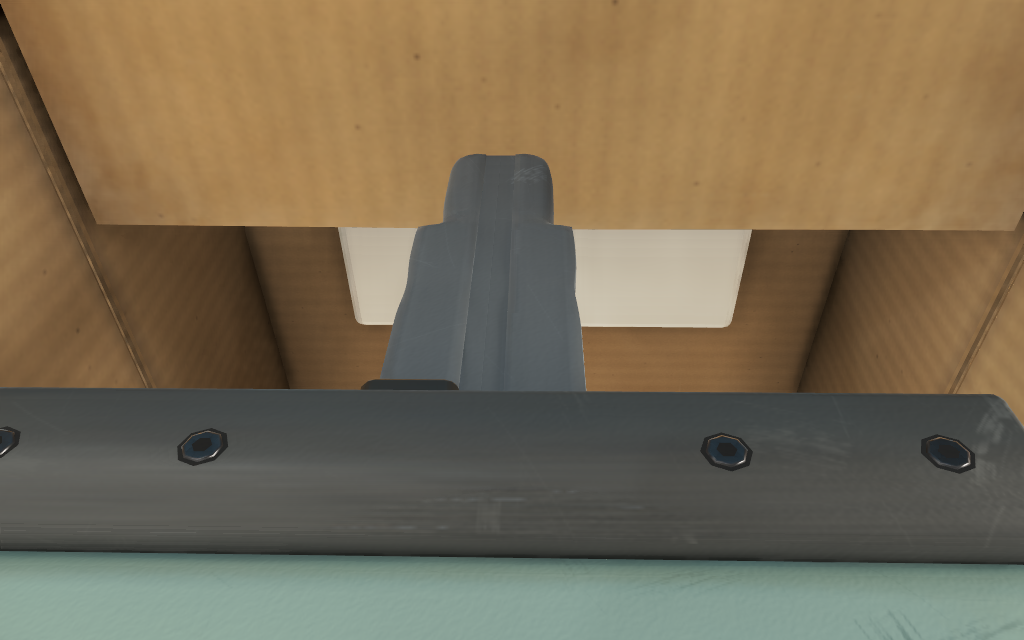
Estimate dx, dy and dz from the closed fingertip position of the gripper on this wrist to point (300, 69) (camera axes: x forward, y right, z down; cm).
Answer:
(1.9, -4.8, -3.4)

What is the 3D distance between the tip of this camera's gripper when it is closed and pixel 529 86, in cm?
3.6

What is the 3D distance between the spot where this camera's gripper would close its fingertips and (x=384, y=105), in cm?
4.6

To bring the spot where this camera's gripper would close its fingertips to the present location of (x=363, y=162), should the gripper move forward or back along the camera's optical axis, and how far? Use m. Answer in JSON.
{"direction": "forward", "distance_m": 0.034}

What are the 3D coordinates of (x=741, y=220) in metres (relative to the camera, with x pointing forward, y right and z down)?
(0.203, 0.062, -0.027)

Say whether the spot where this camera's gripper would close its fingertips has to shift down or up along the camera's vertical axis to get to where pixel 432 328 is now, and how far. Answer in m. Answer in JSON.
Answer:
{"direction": "down", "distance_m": 0.028}

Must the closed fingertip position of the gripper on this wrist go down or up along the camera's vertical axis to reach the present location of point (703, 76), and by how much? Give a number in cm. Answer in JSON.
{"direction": "up", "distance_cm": 3.1}

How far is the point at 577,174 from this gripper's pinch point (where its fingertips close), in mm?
41

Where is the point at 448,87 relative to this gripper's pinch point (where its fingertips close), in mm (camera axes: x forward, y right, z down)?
(20, -13, -30)

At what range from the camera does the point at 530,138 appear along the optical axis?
0.190 meters

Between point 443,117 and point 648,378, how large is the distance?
226 millimetres

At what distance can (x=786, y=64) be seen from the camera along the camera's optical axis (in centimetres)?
17.6

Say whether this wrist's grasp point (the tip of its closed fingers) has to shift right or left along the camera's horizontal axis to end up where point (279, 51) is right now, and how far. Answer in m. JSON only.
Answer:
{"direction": "left", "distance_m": 0.053}

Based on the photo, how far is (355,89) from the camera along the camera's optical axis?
0.183 m

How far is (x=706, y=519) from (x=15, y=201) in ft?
0.623

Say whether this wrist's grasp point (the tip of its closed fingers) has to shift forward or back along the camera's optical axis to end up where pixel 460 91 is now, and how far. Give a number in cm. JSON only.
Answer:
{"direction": "forward", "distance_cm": 2.1}

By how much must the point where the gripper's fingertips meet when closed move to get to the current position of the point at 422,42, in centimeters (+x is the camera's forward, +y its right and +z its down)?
(1.4, -1.9, -3.8)

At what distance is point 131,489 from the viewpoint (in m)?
0.069

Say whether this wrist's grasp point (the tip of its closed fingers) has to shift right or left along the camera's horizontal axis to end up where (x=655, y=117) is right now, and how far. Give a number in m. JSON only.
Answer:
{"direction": "right", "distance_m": 0.037}

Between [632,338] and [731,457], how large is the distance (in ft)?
0.967
